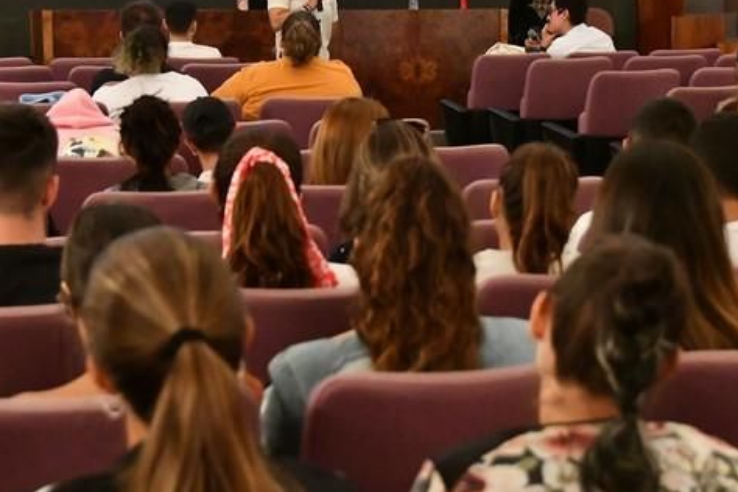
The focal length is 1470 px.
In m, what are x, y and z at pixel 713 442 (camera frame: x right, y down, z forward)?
(0.42, 0.24, 1.80)

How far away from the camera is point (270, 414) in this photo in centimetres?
243

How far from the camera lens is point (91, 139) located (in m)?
5.21

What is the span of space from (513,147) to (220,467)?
6.34 metres

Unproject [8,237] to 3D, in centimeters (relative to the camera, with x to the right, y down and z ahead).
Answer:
(-75, -2, 306)

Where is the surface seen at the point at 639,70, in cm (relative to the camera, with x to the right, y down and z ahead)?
(135, -87, 727)

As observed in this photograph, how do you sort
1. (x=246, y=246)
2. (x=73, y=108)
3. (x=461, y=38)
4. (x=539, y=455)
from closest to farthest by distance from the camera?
(x=539, y=455), (x=246, y=246), (x=73, y=108), (x=461, y=38)

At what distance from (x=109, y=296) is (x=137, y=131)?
260cm

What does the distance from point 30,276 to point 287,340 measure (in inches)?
22.0

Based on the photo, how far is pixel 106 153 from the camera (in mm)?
5186

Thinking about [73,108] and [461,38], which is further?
[461,38]

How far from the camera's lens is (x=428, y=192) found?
2.38 m

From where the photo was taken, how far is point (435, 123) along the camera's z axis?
32.7 feet

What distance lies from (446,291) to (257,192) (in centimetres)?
74

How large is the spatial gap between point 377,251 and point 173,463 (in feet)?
3.09

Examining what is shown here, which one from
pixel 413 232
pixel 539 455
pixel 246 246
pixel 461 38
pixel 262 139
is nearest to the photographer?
pixel 539 455

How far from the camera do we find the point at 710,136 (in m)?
3.37

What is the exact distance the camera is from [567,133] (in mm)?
7044

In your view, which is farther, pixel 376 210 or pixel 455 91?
pixel 455 91

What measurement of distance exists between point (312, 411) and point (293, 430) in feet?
1.16

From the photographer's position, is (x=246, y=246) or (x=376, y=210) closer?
(x=376, y=210)

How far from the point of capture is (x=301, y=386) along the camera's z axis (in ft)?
7.91

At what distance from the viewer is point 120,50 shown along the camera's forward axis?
6.24 m
